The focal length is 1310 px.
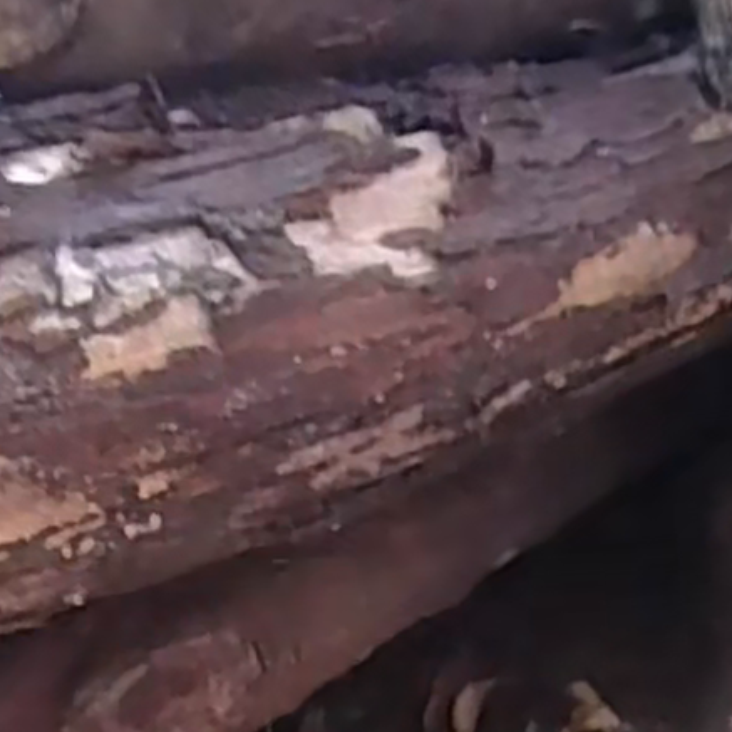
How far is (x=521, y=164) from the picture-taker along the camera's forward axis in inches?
30.38

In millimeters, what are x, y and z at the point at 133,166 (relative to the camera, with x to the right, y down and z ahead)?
(-112, -95, 625)

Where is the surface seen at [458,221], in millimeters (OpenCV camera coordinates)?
(48, -77, 721)

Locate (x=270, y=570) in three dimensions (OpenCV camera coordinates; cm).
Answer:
(-6.2, 13.4, 85.3)

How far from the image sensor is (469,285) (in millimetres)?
710

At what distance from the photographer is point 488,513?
961 mm

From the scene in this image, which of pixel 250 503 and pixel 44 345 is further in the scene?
pixel 250 503

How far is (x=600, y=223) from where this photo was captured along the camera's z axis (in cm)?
78.4

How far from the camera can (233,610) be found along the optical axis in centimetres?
83.3

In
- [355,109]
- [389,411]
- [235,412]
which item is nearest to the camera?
[235,412]

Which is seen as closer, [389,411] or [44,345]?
[44,345]

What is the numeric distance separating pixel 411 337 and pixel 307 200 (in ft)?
0.288

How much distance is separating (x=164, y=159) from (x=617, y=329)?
306mm

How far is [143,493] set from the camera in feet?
1.929

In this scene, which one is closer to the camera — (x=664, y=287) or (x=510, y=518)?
(x=664, y=287)

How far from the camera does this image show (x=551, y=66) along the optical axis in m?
0.885

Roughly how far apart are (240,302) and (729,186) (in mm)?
400

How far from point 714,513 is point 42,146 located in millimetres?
643

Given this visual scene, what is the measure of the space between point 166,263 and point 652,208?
34.7cm

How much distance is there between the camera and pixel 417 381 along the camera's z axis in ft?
2.243

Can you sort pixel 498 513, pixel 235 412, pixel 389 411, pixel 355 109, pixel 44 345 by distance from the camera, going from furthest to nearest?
pixel 498 513 > pixel 355 109 > pixel 389 411 > pixel 235 412 > pixel 44 345

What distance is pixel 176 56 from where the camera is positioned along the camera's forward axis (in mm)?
712
